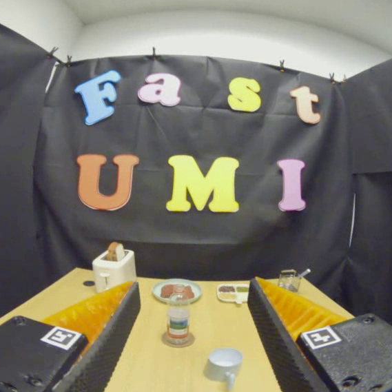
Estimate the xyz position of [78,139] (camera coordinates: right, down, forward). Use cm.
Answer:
(-60.4, -33.4, 101.5)

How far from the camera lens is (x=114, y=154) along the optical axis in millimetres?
1029

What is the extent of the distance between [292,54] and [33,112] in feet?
5.30

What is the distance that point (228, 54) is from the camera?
3.560 ft

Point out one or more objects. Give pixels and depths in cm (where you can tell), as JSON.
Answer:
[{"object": "round coaster", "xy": [178, 340], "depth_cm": 47.1}, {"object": "table", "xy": [161, 374]}]

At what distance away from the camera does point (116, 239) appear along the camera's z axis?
3.296 ft

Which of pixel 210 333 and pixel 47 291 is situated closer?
pixel 210 333

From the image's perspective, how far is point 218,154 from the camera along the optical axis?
105.9 cm

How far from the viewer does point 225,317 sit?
0.63 meters

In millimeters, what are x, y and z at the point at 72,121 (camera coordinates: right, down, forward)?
(-658, -459, 1010)

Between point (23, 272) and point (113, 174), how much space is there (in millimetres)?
745

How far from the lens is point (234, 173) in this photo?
105.7 centimetres

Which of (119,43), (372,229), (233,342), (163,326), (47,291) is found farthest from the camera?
(119,43)

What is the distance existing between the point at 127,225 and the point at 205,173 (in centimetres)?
45.8

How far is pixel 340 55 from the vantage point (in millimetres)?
1123

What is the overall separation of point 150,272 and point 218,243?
357 millimetres

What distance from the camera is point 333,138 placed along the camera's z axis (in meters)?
1.09

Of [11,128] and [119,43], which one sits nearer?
[11,128]
